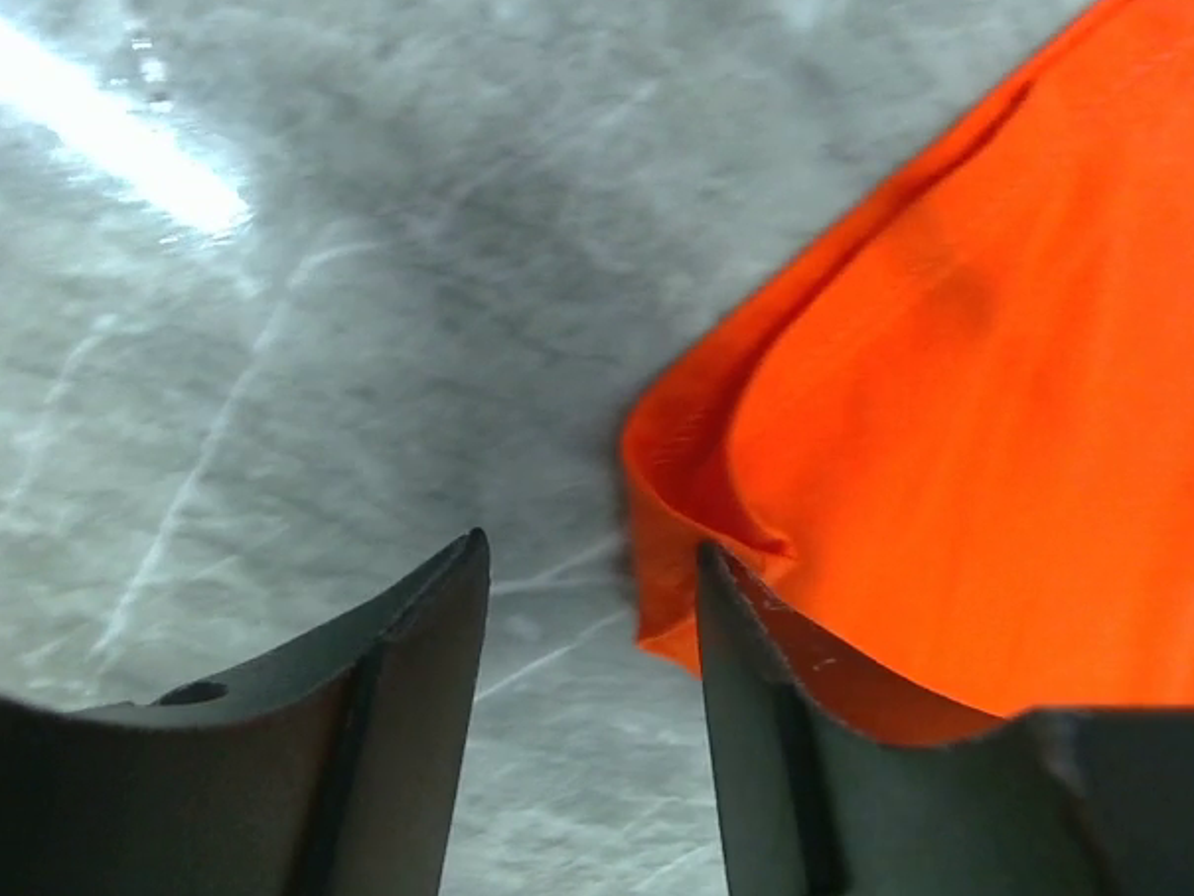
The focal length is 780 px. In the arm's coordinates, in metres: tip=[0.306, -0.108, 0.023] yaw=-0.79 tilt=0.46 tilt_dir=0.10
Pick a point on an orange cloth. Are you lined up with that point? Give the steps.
Orange cloth: at (968, 431)
Where the gripper would land: (573, 518)
Gap right in the image: about 0.090 m
Gap up in the image: about 0.010 m
Image right, in the arm's axes = (cos(yaw), sin(yaw)) = (cos(-0.79), sin(-0.79)) = (0.704, -0.710)
Image up, in the arm's axes = (-sin(yaw), cos(yaw)) = (0.710, 0.704)
Move = gap right * image right + gap up * image up = 0.090 * (0.704, -0.710) + 0.010 * (0.710, 0.704) = (0.070, -0.057) m
Target = tip + move = (0.306, -0.108) + (0.070, -0.057) = (0.376, -0.165) m
Distance to move = sqrt(0.070^2 + (-0.057)^2) = 0.090 m
Lined up (within 0.02 m)? 0.090 >= 0.02, so no
